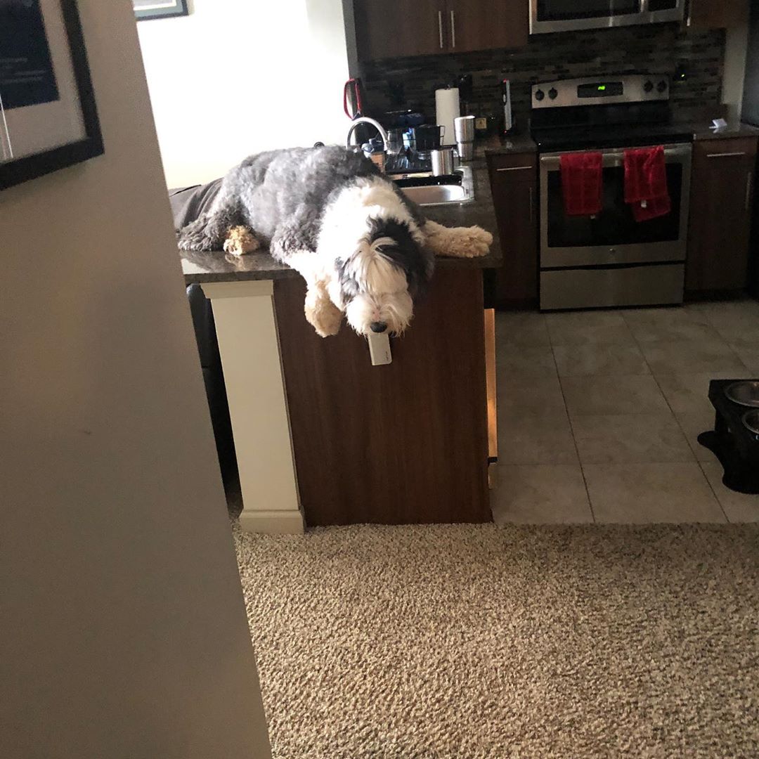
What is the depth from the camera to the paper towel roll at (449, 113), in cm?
411.3
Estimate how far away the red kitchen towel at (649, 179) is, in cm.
382.2
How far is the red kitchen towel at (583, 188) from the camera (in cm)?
385.5
